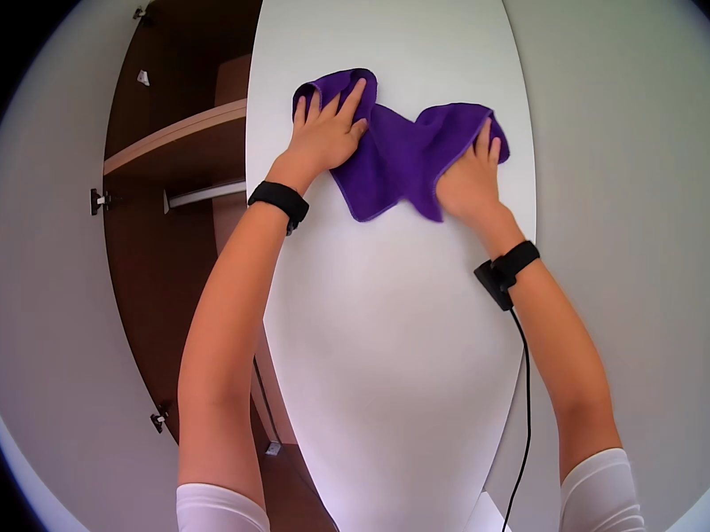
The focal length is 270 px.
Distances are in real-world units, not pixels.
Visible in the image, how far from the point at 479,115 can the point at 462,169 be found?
0.319 feet

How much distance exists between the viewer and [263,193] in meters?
0.257

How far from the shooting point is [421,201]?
1.129 feet

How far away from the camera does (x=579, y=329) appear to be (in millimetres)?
215

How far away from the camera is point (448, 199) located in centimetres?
31.8

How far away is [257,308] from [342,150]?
205 mm

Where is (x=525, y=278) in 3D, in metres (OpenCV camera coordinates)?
(0.182, 0.011, 0.253)

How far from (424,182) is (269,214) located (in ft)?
0.660

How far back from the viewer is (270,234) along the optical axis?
241 mm

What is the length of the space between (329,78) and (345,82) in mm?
25

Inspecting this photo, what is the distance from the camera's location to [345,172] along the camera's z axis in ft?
1.188

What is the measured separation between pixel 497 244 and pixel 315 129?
0.266 meters

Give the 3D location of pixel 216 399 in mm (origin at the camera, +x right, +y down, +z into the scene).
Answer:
(-111, 100, 175)

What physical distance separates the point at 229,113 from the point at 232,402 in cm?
42.4

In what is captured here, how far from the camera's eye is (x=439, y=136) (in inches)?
12.52

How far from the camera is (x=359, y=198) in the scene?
1.197 feet

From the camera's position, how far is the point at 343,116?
0.332 meters

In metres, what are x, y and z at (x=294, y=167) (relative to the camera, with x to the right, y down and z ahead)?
(-0.067, -0.106, 0.275)
